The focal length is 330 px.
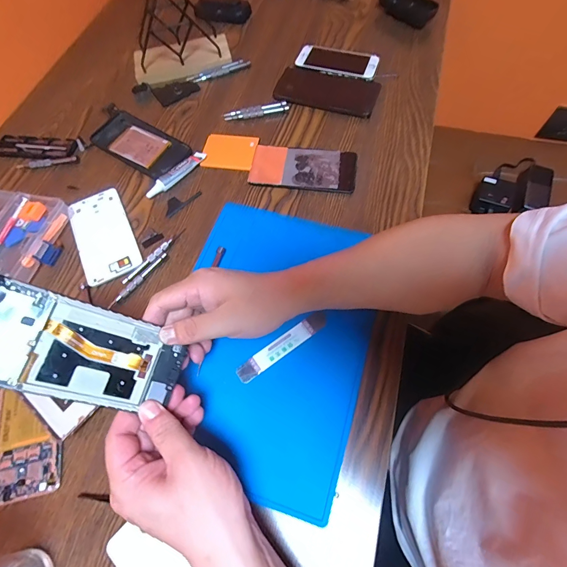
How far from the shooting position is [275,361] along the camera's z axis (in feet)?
1.197

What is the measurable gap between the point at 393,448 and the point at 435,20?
743 mm

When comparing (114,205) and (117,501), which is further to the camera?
(114,205)

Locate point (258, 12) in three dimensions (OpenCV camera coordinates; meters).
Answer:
(-0.049, -0.527, 0.650)

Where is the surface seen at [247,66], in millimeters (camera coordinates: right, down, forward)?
(-63, -383, 589)

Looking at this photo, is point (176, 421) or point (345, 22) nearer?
point (176, 421)

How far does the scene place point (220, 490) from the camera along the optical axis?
236mm

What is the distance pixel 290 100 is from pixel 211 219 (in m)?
0.249

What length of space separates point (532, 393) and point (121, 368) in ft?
1.262

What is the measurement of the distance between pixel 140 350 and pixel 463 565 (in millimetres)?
346

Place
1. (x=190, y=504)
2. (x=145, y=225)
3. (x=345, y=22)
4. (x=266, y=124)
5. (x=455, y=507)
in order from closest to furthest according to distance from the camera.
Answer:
(x=190, y=504), (x=455, y=507), (x=145, y=225), (x=266, y=124), (x=345, y=22)

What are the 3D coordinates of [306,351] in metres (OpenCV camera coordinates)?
(0.026, 0.076, 0.368)

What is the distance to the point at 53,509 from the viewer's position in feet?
1.051

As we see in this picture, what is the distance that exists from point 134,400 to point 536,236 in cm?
38.0

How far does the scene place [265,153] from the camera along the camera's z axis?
49.0 centimetres

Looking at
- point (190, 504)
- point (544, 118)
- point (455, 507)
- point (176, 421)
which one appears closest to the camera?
point (190, 504)

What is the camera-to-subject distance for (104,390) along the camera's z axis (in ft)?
0.850

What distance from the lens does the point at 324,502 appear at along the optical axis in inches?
12.09

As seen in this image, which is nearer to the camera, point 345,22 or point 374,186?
point 374,186

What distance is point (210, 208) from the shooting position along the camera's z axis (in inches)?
18.28

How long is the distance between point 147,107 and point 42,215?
0.859 feet

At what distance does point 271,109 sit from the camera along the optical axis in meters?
0.533

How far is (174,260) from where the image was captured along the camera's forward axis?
42.8cm
